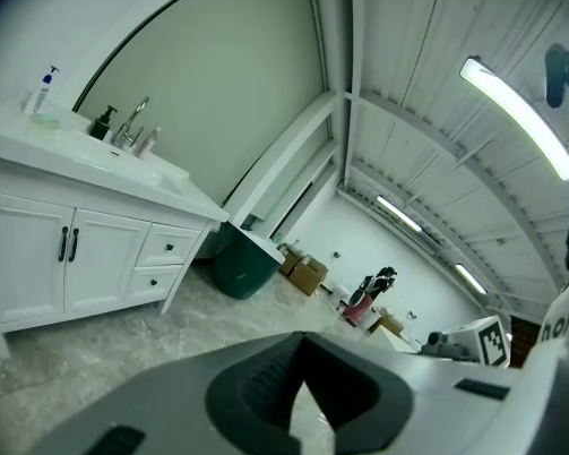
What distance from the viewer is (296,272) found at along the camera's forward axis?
3.314m

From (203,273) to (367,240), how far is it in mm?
4063

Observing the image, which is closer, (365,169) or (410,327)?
(365,169)

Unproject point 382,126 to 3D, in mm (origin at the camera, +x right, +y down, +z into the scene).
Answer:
(1399, -1549, 2131)

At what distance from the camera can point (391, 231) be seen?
4120mm

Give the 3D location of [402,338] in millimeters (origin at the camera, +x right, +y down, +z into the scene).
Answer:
(2790, 2635, 2972)

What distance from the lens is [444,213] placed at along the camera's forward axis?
2452 millimetres

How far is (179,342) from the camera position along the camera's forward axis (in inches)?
32.46

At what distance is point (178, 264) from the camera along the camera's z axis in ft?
2.822

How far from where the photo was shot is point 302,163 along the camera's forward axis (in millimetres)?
2702

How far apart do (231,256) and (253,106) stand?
1.336m

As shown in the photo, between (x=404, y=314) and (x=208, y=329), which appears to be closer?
(x=208, y=329)

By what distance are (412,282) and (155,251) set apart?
534.0cm

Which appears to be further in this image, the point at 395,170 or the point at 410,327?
the point at 410,327

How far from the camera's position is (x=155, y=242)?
665 millimetres

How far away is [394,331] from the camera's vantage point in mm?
3067

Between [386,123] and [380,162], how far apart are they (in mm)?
939

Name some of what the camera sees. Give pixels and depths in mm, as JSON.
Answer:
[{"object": "drawers", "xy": [167, 247], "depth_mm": 737}]
